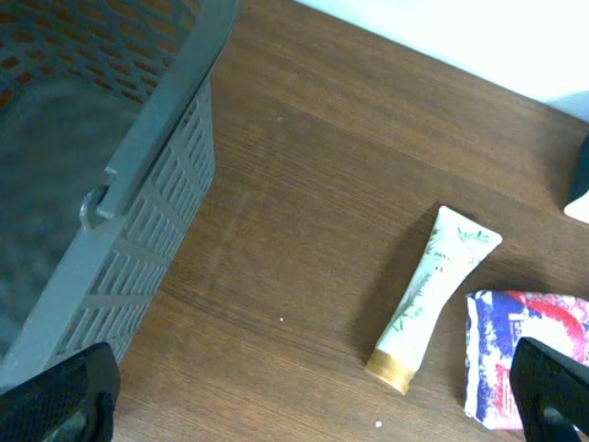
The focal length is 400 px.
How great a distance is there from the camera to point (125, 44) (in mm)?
382

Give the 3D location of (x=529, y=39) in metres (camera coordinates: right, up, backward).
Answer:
(0.278, 0.214, -0.452)

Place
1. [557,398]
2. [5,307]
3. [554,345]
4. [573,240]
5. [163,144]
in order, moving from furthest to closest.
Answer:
[573,240], [5,307], [554,345], [163,144], [557,398]

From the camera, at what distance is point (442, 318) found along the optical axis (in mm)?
452

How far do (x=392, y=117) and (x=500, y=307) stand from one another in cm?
26.4

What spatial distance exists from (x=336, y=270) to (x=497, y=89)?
1.095 ft

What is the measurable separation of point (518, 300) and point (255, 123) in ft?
1.198

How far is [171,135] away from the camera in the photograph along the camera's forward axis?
0.708 feet

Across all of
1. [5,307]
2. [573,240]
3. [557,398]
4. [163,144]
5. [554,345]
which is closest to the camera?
[557,398]

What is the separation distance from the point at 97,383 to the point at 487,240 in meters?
0.445

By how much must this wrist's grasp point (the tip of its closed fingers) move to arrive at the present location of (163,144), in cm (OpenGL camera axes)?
(-7.3, 7.4, -11.7)

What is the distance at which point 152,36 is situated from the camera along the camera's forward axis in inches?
13.87

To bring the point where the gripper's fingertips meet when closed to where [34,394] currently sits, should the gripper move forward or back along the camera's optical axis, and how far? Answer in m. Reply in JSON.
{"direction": "back", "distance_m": 0.021}

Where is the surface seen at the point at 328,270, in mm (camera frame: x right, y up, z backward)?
(40, -57, -461)

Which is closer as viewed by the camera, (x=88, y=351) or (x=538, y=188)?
(x=88, y=351)

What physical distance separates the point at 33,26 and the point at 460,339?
1.845ft

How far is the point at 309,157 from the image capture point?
49.2 cm

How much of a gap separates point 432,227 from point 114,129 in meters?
0.397

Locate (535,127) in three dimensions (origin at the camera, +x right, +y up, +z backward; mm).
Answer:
(323, 126, -513)

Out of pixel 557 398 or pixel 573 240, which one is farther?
pixel 573 240

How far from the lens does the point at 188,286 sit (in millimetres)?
451

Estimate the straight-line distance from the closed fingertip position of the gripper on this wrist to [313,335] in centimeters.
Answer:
36.1

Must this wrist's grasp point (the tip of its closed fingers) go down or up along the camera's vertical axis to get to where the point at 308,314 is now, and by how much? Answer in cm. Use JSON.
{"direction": "down", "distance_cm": 7.1}

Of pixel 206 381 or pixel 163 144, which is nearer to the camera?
pixel 163 144

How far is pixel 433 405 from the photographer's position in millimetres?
429

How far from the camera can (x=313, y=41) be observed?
530 mm

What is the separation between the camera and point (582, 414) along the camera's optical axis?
6.5 cm
